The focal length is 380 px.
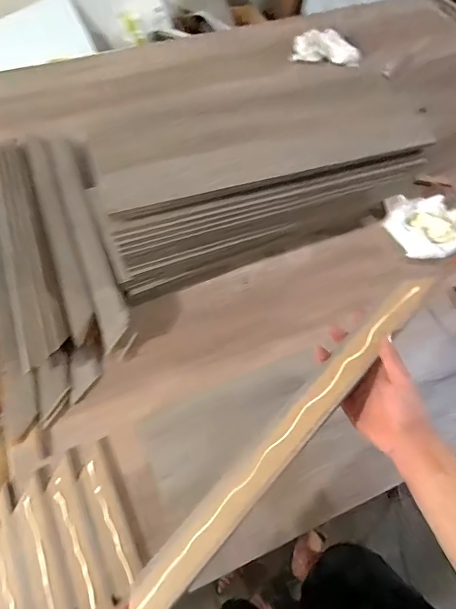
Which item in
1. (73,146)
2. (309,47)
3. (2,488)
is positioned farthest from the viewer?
(309,47)

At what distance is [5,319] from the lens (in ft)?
2.079

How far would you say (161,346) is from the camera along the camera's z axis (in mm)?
684

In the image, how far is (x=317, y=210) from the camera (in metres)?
0.752

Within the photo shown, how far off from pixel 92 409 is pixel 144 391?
8.6cm

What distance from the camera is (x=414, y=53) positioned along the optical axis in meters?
1.086

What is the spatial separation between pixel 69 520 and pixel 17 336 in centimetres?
29.0

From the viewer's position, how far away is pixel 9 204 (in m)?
0.748

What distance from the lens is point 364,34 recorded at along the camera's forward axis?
1.102 metres

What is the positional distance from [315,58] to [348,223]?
536 millimetres

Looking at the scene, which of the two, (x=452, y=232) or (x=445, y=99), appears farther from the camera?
(x=445, y=99)

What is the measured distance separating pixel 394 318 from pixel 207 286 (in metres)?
0.370

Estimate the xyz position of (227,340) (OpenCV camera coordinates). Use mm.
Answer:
(-1, 65, 698)

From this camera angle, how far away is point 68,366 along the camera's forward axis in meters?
0.631

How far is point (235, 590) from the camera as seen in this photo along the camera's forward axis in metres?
1.158

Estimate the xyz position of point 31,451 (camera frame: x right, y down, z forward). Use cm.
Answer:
(-29.7, 22.1, 57.6)

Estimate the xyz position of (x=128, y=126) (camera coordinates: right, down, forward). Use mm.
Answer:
(-175, -313, 674)

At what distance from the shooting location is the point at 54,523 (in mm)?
525

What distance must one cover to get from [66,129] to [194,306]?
1.767 feet

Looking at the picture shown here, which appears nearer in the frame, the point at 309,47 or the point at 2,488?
the point at 2,488

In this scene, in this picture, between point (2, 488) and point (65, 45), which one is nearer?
point (2, 488)

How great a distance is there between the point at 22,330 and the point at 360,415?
0.530 meters

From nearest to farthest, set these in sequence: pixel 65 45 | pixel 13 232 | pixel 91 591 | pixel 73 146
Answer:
pixel 91 591 < pixel 13 232 < pixel 73 146 < pixel 65 45
